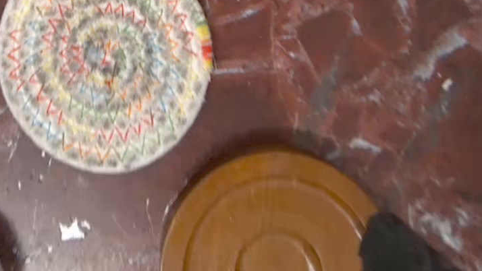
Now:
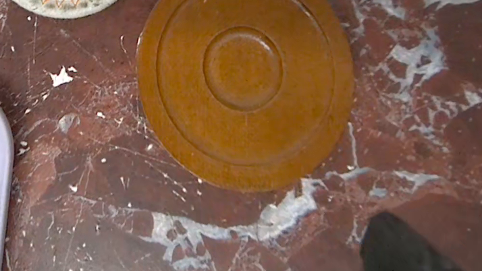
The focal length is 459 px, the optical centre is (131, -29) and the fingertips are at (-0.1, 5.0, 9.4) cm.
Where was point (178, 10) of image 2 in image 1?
[221, 199]
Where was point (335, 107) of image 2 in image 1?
out of view
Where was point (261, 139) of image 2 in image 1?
out of view
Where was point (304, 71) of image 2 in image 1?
out of view
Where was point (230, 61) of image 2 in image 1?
[266, 263]
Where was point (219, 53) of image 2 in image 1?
[255, 253]
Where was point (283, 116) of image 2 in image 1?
out of view
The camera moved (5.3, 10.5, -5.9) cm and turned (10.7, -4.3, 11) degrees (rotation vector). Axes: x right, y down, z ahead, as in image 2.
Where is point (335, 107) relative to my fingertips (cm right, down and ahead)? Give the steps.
In image 1: out of view, so can't triangulate
Depth by eye ≈ 22.7 cm
Right of the camera ≈ 10.1 cm
Down from the camera ≈ 6.3 cm
Offset = (right, down, depth) - fingertips = (10.1, 6.3, 22.7) - (-0.1, 5.0, 9.4) = (10.2, 1.3, 13.3) cm
If I closed now, would that point be between the fingertips? no
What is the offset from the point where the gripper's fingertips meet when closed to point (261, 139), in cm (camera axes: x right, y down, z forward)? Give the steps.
In image 1: out of view, so can't triangulate
Depth by eye ≈ 23.1 cm
Right of the camera ≈ 6.6 cm
Down from the camera ≈ 8.0 cm
Offset = (right, down, depth) - fingertips = (6.6, 8.0, 23.1) - (-0.1, 5.0, 9.4) = (6.7, 3.0, 13.7) cm
If I closed now, would that point be between the fingertips? no
